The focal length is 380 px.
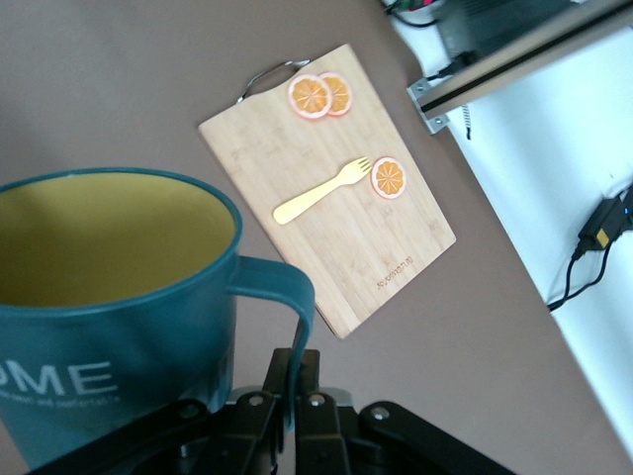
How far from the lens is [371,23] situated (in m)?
0.55

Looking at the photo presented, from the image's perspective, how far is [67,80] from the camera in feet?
1.37

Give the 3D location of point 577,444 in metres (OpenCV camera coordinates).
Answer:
(0.485, 0.382, 0.717)

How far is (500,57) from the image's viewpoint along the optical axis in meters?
0.43

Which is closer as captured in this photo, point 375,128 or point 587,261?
point 375,128

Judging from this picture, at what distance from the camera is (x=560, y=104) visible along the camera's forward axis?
70.9 centimetres

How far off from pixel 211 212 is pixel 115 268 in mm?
49

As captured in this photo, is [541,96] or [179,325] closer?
[179,325]

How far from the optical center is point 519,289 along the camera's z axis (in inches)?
25.93

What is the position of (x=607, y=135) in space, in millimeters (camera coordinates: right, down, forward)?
(576, -213, 759)

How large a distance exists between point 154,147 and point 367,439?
1.418 feet

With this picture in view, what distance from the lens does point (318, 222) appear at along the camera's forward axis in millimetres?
506

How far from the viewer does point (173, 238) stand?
14.7cm

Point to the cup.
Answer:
(109, 297)

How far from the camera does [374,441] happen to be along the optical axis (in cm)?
10.5

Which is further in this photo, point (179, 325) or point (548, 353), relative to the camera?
point (548, 353)

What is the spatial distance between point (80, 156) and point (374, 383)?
47.7 centimetres

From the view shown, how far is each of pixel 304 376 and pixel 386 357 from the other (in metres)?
0.46
